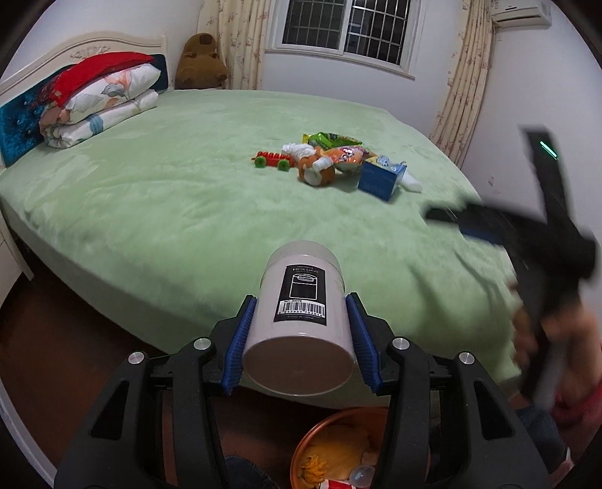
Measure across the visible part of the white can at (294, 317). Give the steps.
Physical span ~ 4.2 cm
Opposite edges: (255, 307), (350, 331)
Apparent span = sqrt((350 - 255)**2 + (331 - 307)**2) = 98 px
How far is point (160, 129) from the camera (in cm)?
57.9
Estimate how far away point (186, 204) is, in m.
0.268
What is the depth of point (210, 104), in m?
0.940
